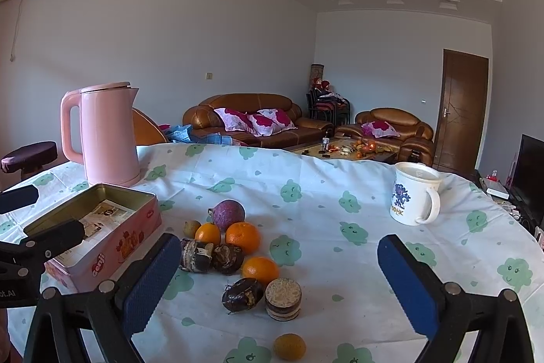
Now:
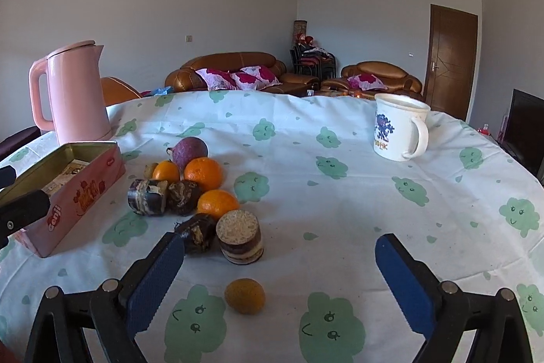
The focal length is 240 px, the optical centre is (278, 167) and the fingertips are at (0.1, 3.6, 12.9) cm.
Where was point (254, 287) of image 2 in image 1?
[298, 340]
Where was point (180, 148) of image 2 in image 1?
[220, 210]
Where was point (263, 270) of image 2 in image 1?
[300, 326]
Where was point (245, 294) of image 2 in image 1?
[291, 346]
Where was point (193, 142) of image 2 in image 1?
[232, 207]
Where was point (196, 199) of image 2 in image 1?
[240, 262]
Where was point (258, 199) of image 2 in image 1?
[292, 263]
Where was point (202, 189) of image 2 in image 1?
[244, 253]
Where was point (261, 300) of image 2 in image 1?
[302, 351]
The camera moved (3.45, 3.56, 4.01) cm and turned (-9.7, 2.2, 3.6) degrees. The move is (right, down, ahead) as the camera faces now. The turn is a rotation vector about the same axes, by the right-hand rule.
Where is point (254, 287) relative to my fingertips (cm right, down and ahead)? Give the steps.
Same point in image 1: (298, 340)
Lens distortion: too large to triangulate
Depth by eye ~ 14.5 cm
Right of the camera ~ -1.6 cm
Down from the camera ~ 8.0 cm
From the fingertips = (right, down, depth) - fingertips = (-1.6, 8.0, 14.5) - (0.1, 3.6, 12.9) = (-1.7, 4.4, 1.6) cm
Would the fingertips close on that exact spot? no
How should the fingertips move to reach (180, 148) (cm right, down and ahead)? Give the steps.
Same point in image 1: (220, 210)
Lens distortion: too large to triangulate
Depth by eye ~ 28.8 cm
Right of the camera ~ -12.6 cm
Down from the camera ~ -2.4 cm
From the fingertips = (right, down, depth) - fingertips = (-12.6, -2.4, 28.8) - (0.1, 3.6, 12.9) = (-12.7, -6.0, 15.9) cm
Would the fingertips close on that exact spot? no
